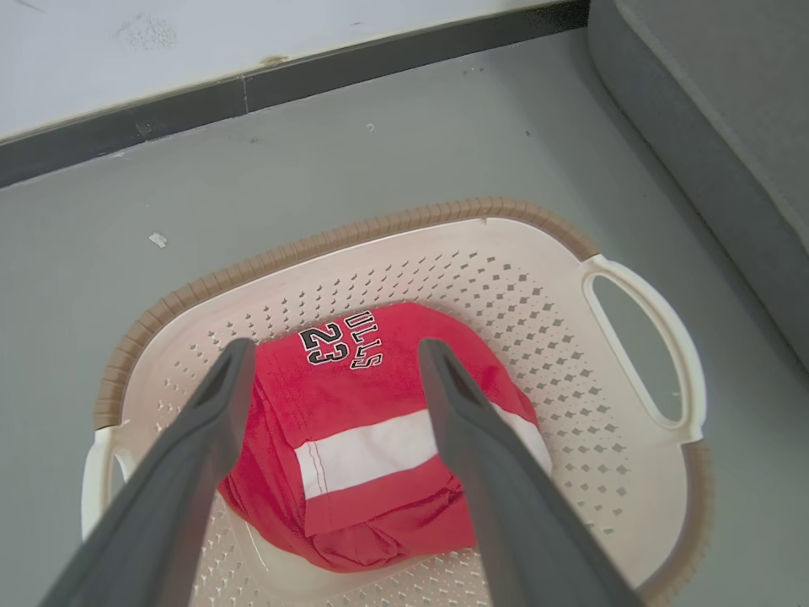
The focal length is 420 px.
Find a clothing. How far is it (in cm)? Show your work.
Pixel: (347, 395)
Opposite edges: (345, 316), (405, 559)
Size in the image = sqrt((405 - 345)^2 + (559 - 316)^2) = 250 px
Physical size ≈ 17.2 cm
Depth = focal length * physical size / size in the image = 420 * 17.2 / 250 = 28.9 cm
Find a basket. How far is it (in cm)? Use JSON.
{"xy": [565, 338], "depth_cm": 27.5}
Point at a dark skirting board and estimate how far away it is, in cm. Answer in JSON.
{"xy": [186, 110], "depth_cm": 40.2}
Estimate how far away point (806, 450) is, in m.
0.388
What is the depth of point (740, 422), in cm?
38.9
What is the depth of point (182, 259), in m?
0.376
